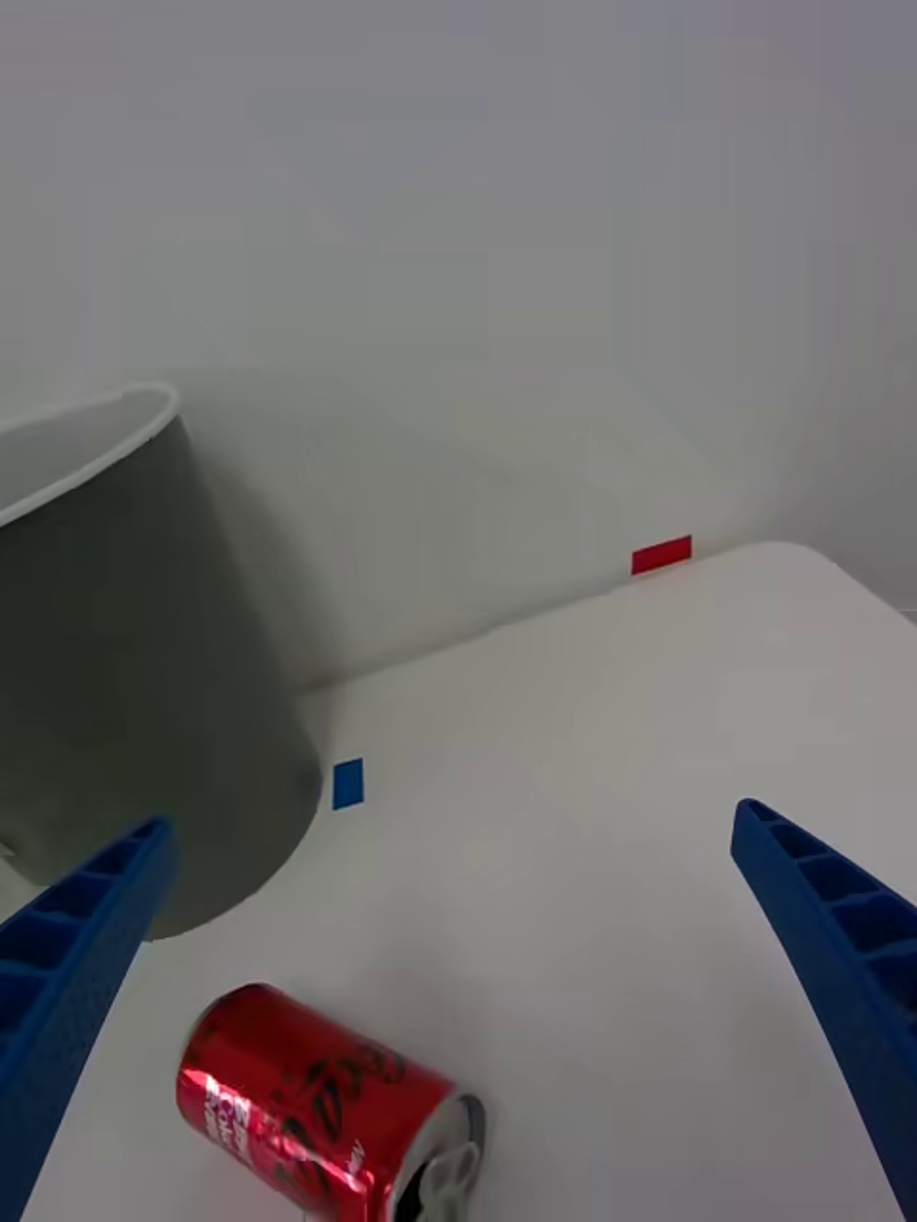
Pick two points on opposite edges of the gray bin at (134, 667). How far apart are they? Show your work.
Actual size ≈ 27.8 cm
Opposite edges: (161, 384), (161, 938)
Apparent size = 938 - 384 = 554 px
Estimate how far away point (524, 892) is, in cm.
34.2
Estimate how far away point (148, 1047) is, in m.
0.33
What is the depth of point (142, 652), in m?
0.31
